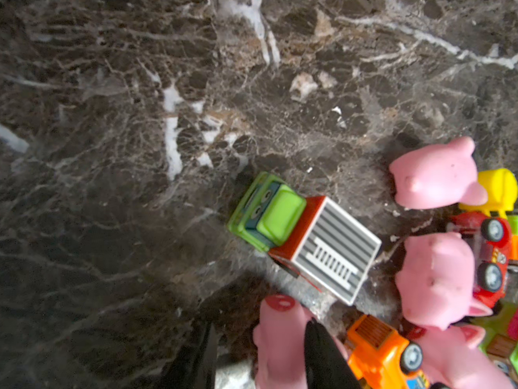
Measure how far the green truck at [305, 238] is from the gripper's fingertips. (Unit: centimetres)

3.7 centimetres.

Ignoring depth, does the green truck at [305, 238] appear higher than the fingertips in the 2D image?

Yes.

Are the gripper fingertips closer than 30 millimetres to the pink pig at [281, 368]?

Yes.

